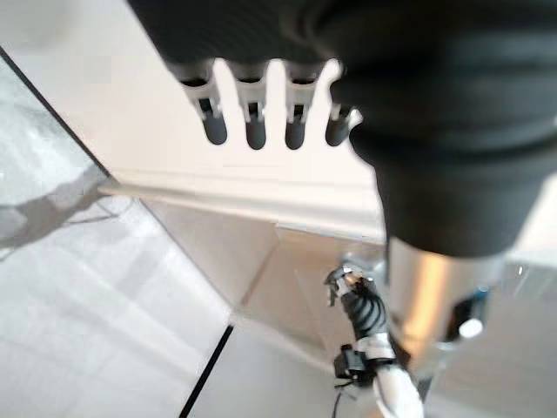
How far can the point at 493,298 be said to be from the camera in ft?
1.299

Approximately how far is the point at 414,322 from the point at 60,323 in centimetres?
103.3

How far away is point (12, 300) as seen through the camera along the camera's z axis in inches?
27.93

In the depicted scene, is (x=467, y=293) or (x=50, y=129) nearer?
(x=467, y=293)

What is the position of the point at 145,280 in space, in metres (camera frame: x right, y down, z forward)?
(-0.498, 0.204, 0.980)

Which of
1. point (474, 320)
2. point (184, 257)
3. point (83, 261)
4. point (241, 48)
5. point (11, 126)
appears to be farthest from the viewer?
point (184, 257)

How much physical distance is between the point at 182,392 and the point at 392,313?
4.691ft

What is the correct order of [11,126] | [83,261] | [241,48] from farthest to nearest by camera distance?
[83,261] > [11,126] > [241,48]

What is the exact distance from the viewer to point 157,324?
3.472ft

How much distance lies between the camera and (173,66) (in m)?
0.086

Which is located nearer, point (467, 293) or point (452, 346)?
point (467, 293)

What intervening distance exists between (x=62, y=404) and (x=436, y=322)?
3.909ft

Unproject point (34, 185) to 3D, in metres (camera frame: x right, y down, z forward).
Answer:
(-0.630, -0.096, 0.686)

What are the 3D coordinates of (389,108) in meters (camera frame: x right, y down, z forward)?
(0.021, -0.023, 0.054)

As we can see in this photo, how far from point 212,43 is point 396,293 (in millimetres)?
98

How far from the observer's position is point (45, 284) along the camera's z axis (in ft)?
2.488

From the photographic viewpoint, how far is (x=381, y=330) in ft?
1.397

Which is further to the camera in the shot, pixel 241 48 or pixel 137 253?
pixel 137 253

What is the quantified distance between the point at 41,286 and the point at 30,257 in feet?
0.302

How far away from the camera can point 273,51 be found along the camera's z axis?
0.066m

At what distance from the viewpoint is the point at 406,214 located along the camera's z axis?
2.83 inches

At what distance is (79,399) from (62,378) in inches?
4.39

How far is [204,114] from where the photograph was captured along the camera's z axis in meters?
0.145
